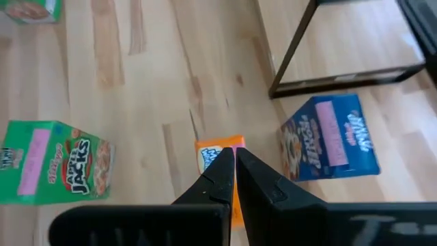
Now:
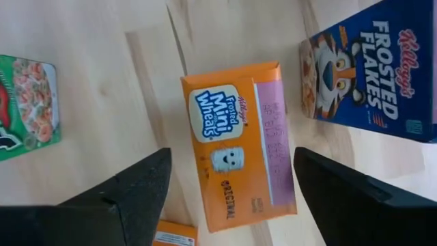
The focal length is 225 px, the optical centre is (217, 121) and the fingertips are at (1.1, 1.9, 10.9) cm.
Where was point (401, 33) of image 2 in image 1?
[311, 121]
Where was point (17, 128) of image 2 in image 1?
[90, 182]
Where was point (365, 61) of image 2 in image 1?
[303, 137]
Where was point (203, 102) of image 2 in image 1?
[205, 154]
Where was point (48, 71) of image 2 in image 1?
[111, 148]
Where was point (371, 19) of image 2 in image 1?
[300, 114]
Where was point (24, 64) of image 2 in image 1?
[102, 143]
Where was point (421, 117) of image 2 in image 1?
[326, 164]
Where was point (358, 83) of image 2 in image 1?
[303, 150]
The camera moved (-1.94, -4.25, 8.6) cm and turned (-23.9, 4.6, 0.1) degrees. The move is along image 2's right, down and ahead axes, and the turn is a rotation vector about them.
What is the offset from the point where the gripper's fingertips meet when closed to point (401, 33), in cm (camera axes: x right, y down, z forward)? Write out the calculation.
In image 1: (311, 121)
Lens distortion: small
Corrected for the turn = (311, 121) rotated by (23.9, -4.6, -0.1) degrees = (298, 23)
Parallax in x = 298 - 401 = -103 px
Pixels from centre = 298 - 217 = 81 px
Depth = (focal length * move right - pixels from centre * move ahead) / parallax = (225 * (-1.94) - 81 * 8.6) / (-103) = (-436.5 - 696.6) / (-103) = -1133.1 / (-103) = 11.0 cm
Right of the camera = (x - centre x) * depth / focal length = (401 - 217) * 11.0 / 225 = 9.0 cm
Down from the camera = (y - centre y) * depth / focal length = (33 - 121) * 11.0 / 225 = -4.3 cm
From the fingertips = (right, down, depth) - fingertips = (9.0, -4.3, 11.0) - (1.1, 1.9, 10.9) = (7.9, -6.2, 0.1) cm
Between the fingers? no
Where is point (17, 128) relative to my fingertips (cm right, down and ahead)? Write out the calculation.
In image 1: (90, 182)
Lens distortion: small
Corrected for the turn = (90, 182) rotated by (23.9, -4.6, -0.1) degrees = (68, 87)
Parallax in x = 68 - 17 = 51 px
Pixels from centre = 68 - 217 = -149 px
Depth = (focal length * move right - pixels from centre * move ahead) / parallax = (225 * (-1.94) - (-149) * 8.6) / 51 = (-436.5 - (-1281.4)) / 51 = 844.9 / 51 = 16.6 cm
Right of the camera: about -15.0 cm
Down from the camera: about 0.6 cm
From the fingertips = (right, down, depth) - fingertips = (-15.0, 0.6, 16.6) - (1.1, 1.9, 10.9) = (-16.1, -1.3, 5.7) cm
Between the fingers? no
